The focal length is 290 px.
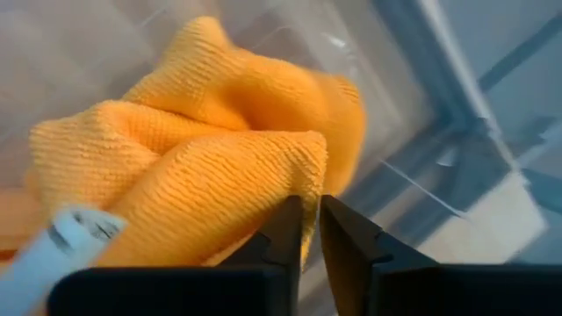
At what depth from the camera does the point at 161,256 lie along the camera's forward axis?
0.298ft

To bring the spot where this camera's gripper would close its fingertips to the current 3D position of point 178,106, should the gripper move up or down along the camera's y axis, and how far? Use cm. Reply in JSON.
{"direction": "up", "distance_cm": 3.7}

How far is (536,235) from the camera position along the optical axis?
301 millimetres

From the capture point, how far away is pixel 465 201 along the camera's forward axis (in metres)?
0.252

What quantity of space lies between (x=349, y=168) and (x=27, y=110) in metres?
0.201

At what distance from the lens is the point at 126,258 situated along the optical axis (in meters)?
0.087

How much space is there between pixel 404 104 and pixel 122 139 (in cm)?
20.5

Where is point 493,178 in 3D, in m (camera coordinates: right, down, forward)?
(0.179, 0.017, 0.245)

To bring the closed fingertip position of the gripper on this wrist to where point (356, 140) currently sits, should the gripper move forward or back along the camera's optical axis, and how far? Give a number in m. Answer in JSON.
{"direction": "forward", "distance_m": 0.020}

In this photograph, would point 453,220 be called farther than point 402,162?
Yes

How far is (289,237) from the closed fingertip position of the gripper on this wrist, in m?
0.039

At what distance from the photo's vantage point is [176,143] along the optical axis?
99 mm

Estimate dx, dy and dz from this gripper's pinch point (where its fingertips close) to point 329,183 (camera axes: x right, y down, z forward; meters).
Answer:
(0.008, -0.007, 0.017)

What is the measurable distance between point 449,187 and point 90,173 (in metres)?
0.258

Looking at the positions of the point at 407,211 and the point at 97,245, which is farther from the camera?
the point at 407,211

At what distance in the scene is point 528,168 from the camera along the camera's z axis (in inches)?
10.69

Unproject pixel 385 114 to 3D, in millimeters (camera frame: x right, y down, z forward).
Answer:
(79, -35, 228)

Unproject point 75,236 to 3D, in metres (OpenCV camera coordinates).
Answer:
(-0.060, 0.022, 0.080)

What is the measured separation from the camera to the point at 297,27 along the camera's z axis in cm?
19.9

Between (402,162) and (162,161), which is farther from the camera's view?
(402,162)

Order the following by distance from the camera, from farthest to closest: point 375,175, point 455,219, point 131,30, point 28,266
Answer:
point 455,219 → point 375,175 → point 131,30 → point 28,266

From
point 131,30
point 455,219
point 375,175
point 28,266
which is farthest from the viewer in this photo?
point 455,219

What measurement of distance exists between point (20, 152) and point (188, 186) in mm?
169

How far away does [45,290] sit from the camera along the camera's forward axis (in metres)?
0.078

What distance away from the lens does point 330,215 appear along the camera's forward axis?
0.292 ft

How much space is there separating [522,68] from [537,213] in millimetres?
154

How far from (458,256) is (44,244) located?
0.326 m
